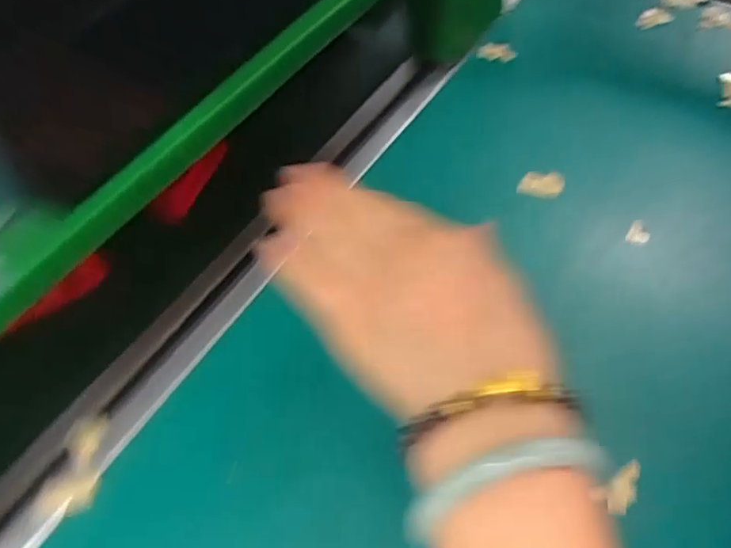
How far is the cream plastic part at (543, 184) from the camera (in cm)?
36.8
